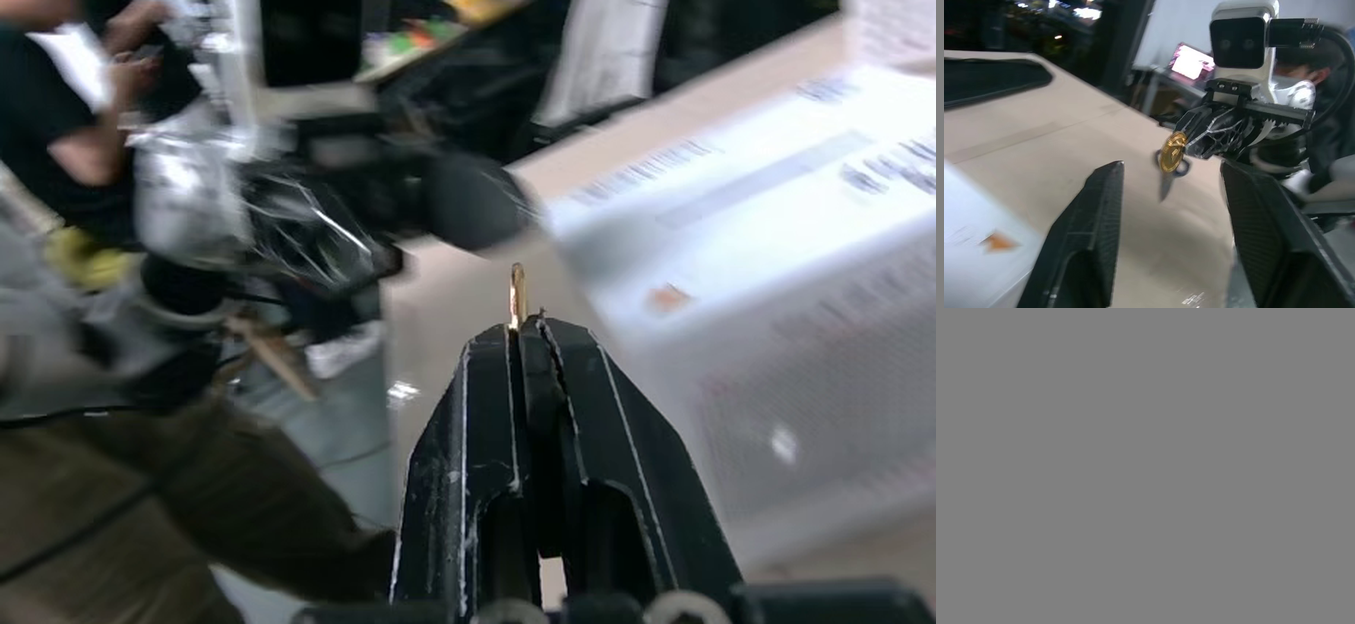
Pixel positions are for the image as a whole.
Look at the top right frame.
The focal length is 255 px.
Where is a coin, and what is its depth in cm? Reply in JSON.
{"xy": [1172, 152], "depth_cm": 12.0}
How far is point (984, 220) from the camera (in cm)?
24.8
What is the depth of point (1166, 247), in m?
0.32
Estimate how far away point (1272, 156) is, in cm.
31.0
